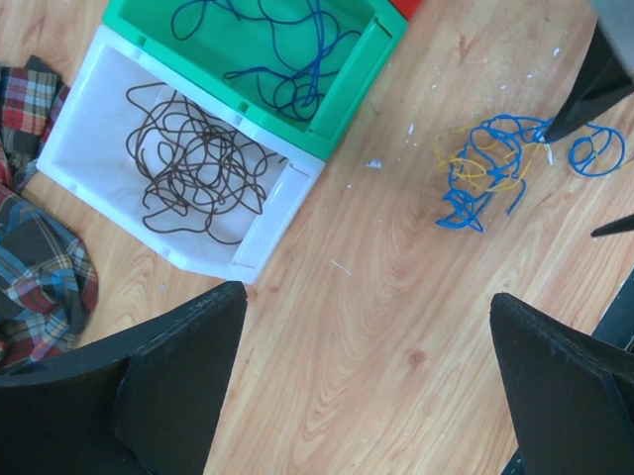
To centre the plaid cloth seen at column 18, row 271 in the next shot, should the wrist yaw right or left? Left.
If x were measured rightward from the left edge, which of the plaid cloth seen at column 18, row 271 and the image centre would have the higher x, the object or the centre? The centre.
